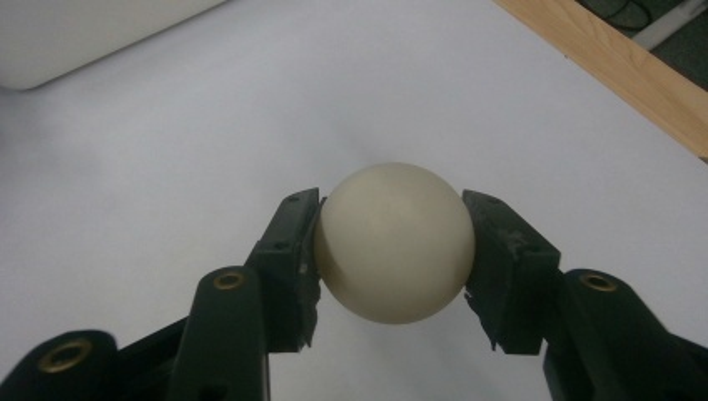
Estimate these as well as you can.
Side to side, the width of the cream ball at (394,243) is about 37 millimetres.
Of the white table at (167,167) and the cream ball at (394,243), the one nearer the lens is the cream ball.
